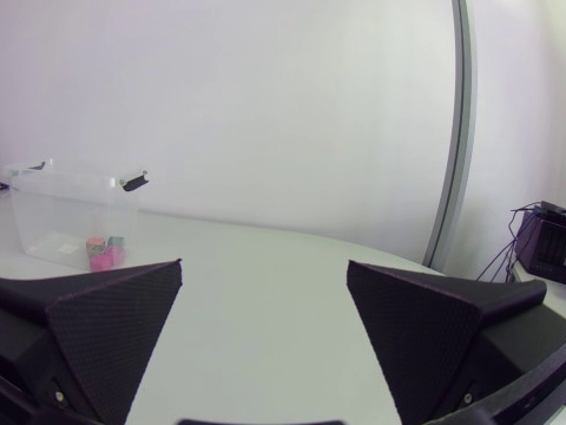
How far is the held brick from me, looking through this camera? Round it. Not visible
Give a pixel on the container, and its distance along the optical axis in millimeters. (50, 213), 330 millimeters
the point at (275, 316) further from lens than the point at (173, 65) Nope
